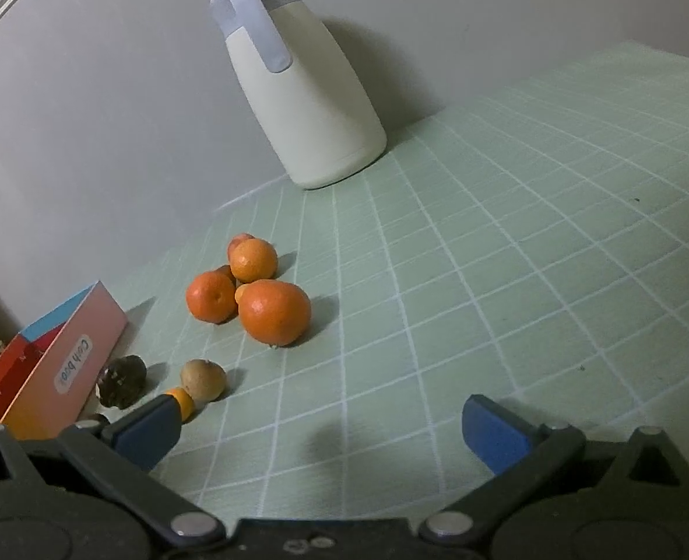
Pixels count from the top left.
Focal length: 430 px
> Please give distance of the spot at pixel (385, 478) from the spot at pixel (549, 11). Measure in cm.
63.3 cm.
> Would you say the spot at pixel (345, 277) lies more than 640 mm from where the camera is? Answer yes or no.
No.
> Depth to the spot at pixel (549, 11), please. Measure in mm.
483 mm.
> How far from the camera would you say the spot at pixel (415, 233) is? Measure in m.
0.303 m.
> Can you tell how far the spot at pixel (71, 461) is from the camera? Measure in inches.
2.7 in.
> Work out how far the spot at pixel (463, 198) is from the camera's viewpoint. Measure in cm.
31.3 cm.
